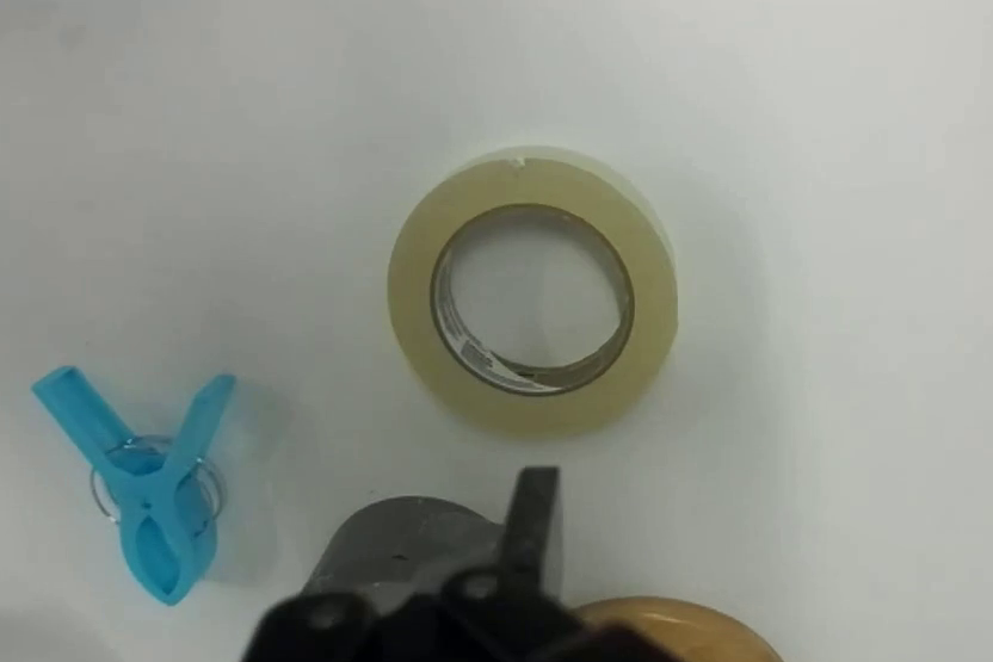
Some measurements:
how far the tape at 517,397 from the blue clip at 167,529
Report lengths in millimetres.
Approximately 180 millimetres.

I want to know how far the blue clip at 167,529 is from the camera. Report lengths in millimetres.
It's roughly 403 millimetres from the lens.

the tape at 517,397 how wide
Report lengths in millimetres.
It measures about 113 millimetres.

